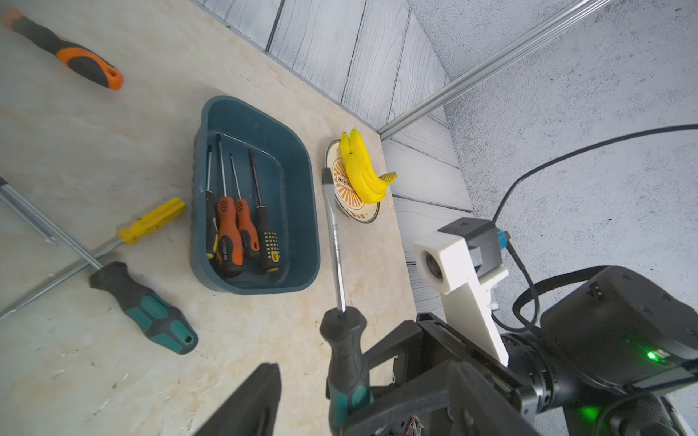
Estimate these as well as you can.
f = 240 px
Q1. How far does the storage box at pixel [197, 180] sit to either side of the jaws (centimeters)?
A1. left by 18

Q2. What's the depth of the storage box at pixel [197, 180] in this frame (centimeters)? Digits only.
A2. 28

